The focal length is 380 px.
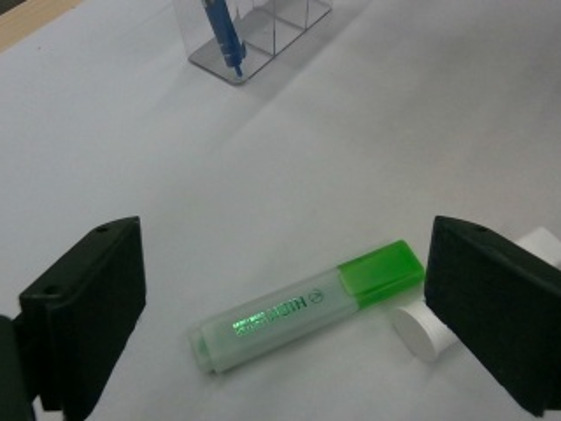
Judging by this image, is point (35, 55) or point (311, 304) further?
point (35, 55)

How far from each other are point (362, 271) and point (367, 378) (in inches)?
1.96

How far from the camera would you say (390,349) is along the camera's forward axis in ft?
0.613

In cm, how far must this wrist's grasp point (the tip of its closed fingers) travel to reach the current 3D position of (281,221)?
11.0

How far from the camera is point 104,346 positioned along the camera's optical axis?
7.1 centimetres

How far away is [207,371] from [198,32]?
0.223 metres

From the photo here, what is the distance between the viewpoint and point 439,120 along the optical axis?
26.4cm

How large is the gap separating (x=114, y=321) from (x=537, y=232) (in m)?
0.201

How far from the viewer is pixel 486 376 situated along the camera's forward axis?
0.592 ft

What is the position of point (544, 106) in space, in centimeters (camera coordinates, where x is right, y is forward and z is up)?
(17.9, 26.9, 7.1)

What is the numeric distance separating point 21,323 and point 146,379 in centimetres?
13.5

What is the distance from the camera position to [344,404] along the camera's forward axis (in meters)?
0.174

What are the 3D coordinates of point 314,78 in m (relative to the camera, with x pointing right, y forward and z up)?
(0.025, 0.289, 0.100)

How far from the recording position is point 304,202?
231 millimetres

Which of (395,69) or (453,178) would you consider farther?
(395,69)

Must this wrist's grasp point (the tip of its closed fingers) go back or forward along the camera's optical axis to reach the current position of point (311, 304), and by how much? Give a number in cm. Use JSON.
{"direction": "forward", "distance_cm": 7.0}

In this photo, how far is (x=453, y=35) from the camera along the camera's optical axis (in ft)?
1.022

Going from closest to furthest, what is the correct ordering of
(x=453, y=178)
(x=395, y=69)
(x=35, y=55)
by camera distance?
(x=453, y=178) → (x=395, y=69) → (x=35, y=55)

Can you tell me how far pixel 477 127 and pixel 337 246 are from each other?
132 millimetres

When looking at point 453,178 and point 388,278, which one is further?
point 453,178

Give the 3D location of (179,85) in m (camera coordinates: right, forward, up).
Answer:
(-0.078, 0.288, 0.097)

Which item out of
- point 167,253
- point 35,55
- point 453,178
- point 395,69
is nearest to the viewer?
point 167,253

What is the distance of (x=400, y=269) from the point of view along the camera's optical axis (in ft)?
0.639

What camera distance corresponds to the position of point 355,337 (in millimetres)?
190

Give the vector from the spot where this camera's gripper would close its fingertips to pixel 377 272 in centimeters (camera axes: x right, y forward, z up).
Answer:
(4.6, 7.9, -2.4)

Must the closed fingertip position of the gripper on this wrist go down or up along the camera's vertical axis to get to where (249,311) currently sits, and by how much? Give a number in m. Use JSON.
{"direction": "down", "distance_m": 0.041}

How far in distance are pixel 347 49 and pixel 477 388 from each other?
9.70 inches
